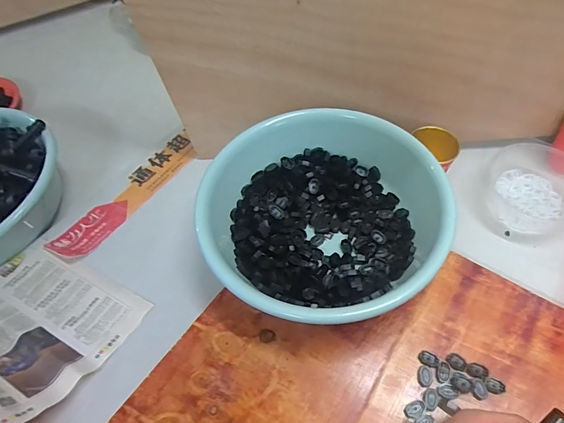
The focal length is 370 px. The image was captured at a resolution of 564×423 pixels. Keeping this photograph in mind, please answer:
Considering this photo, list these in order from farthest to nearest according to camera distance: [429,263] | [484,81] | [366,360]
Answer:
1. [484,81]
2. [366,360]
3. [429,263]

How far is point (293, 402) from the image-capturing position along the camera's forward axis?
405 mm

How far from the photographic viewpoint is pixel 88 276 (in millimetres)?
548

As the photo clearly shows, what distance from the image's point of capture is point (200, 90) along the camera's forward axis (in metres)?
0.530

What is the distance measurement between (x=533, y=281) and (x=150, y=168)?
0.598 meters

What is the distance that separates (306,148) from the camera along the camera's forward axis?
1.815ft

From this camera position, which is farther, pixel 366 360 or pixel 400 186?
pixel 400 186

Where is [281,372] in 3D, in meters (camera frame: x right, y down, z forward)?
(0.001, 0.184, 0.425)

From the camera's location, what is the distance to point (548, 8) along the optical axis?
1.343 ft

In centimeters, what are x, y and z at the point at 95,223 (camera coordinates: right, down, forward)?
(-27.8, 1.8, 59.6)

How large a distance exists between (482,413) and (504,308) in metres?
0.152

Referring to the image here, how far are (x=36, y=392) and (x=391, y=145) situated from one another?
0.514 m

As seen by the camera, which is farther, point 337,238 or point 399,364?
point 337,238

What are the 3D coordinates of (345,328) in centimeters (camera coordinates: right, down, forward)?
(7.8, 14.2, 44.4)

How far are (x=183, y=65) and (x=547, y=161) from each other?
1.843 feet

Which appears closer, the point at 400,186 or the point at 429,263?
the point at 429,263

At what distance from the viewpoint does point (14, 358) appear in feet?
1.555

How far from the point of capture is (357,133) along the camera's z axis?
0.529 m

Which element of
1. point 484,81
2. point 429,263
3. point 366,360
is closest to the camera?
point 429,263

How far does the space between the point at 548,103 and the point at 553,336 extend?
0.337 meters

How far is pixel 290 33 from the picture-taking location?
46.0 centimetres

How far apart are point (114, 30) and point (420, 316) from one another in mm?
928

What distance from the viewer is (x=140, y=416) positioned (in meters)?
0.417
